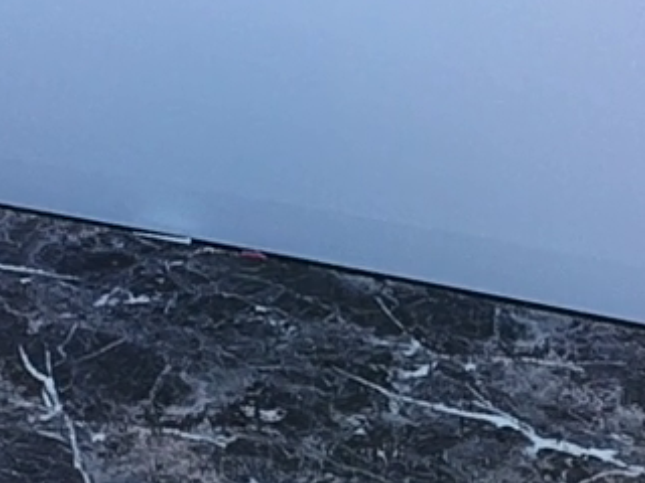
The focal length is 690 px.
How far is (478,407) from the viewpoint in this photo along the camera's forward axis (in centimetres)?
43.5

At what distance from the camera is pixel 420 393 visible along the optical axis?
44.6 cm

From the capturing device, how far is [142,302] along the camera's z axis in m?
0.516

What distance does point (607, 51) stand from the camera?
45.2cm

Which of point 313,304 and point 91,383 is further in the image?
point 313,304

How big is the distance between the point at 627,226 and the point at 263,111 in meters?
0.306

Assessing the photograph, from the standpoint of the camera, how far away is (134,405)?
42.2 centimetres

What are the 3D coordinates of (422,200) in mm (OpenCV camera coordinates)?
(80, -33, 550)

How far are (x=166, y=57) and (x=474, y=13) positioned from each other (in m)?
0.249

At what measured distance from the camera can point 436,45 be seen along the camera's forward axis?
48.6 cm

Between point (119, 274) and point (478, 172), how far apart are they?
29.8cm

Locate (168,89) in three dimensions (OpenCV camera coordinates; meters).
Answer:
(-0.129, -0.128, 0.561)

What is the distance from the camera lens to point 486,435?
0.413 metres

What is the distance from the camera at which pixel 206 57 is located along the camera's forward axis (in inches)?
21.16

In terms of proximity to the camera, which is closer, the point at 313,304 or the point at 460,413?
the point at 460,413

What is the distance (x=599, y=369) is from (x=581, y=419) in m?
0.059

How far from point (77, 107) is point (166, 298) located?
0.208 metres

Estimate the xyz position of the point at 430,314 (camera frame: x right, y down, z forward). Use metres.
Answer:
(0.082, 0.056, 0.520)

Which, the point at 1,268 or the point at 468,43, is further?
the point at 1,268

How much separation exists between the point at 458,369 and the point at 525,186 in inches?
6.13

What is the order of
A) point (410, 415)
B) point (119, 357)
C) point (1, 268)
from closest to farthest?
point (410, 415) → point (119, 357) → point (1, 268)

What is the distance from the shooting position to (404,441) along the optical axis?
0.409m

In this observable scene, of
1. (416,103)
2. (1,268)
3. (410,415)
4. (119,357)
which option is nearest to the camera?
(410,415)
